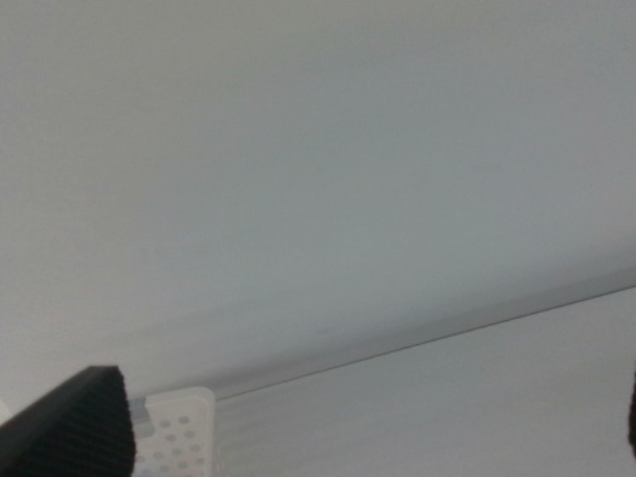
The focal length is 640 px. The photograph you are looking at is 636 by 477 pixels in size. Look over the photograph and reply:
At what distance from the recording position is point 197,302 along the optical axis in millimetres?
660

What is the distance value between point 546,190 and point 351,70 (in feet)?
0.870

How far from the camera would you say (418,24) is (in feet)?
1.797

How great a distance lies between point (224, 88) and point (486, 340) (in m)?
0.385

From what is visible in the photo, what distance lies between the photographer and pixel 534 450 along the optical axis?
0.580 meters

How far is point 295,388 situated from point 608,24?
471 mm

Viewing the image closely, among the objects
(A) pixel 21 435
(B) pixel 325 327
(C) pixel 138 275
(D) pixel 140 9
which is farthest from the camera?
(B) pixel 325 327

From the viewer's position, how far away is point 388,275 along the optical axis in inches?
27.56

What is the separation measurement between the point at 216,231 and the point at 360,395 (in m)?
0.223

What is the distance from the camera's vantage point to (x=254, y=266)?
25.69 inches

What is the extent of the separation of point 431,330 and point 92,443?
0.697 meters

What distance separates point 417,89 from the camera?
0.583 meters

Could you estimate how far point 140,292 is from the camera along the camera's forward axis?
639 millimetres

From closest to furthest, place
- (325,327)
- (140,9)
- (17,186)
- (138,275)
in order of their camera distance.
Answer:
1. (140,9)
2. (17,186)
3. (138,275)
4. (325,327)

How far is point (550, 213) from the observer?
698 mm

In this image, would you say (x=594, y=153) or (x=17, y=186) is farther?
(x=594, y=153)

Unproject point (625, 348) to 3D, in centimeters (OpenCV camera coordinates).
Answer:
(31.7, 11.4, 64.5)

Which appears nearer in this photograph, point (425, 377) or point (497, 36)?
point (497, 36)

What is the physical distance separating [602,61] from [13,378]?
0.660 metres

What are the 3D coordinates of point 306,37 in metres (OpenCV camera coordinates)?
(-0.009, -0.166, 0.535)

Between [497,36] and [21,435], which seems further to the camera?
[497,36]

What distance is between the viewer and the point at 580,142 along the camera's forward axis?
2.141ft

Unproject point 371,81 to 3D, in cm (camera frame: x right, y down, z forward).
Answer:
(4.8, -13.9, 56.8)
